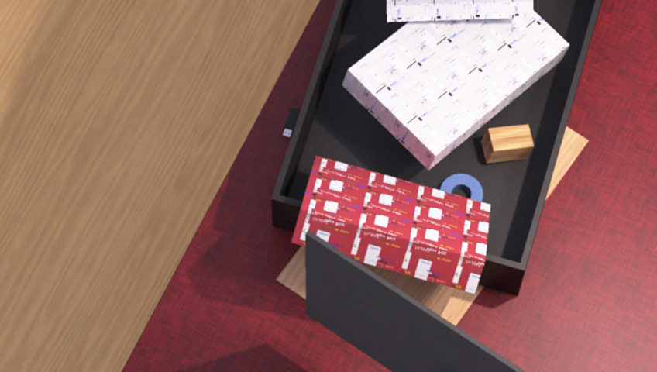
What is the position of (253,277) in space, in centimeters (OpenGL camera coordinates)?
(-11.7, -14.2, -356.1)

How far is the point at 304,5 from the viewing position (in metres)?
4.589

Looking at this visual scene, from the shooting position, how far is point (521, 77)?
3574 millimetres

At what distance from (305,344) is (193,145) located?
103.3cm

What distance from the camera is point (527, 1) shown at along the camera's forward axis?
3.522m

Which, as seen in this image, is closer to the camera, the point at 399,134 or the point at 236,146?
the point at 399,134

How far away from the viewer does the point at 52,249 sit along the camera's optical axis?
4394 millimetres

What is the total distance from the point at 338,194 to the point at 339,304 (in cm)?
23.0

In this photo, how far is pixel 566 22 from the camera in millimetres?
3724

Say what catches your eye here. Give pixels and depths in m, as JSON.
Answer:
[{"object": "block", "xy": [507, 143], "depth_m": 3.585}]

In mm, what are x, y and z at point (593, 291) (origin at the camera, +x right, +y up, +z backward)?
(412, -165, -3556)

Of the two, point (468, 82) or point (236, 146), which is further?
point (236, 146)

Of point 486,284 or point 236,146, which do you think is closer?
point 486,284

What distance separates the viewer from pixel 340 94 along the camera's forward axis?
3.674 m

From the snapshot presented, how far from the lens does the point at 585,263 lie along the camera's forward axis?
11.724ft

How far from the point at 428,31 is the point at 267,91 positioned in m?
0.979

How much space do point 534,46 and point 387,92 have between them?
10.27 inches

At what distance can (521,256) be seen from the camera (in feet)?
11.725
